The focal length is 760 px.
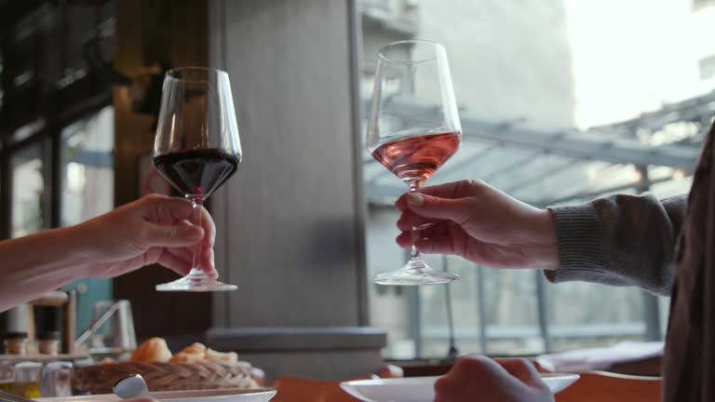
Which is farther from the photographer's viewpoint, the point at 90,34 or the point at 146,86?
the point at 90,34

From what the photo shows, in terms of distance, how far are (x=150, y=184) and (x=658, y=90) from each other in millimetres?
2999

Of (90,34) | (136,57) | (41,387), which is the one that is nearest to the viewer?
(41,387)

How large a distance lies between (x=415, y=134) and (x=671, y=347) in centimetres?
60

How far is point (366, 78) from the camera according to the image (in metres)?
4.11

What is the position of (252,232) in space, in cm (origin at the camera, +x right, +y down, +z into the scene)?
(-41, 12, 300)

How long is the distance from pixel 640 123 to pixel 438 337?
246cm

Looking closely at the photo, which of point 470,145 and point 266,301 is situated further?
point 470,145

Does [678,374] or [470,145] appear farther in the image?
[470,145]

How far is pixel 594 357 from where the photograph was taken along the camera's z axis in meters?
2.47

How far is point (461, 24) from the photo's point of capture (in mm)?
5094

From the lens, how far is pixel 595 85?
4.83m

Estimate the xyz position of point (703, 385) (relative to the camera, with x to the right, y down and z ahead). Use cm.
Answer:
(19, 10, 41)

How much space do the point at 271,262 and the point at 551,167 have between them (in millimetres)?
3277

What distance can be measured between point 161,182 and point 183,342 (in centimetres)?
71

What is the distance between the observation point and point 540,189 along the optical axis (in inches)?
234

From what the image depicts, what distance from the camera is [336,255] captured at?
3199 millimetres

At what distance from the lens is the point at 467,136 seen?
5004mm

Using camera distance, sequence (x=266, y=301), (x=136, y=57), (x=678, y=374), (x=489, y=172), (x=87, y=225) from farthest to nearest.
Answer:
(x=489, y=172), (x=136, y=57), (x=266, y=301), (x=87, y=225), (x=678, y=374)

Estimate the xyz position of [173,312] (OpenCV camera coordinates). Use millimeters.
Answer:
(-761, 460, 3154)

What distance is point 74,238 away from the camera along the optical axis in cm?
100

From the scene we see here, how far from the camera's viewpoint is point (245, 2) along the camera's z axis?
315 cm

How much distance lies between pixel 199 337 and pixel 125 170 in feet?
3.71
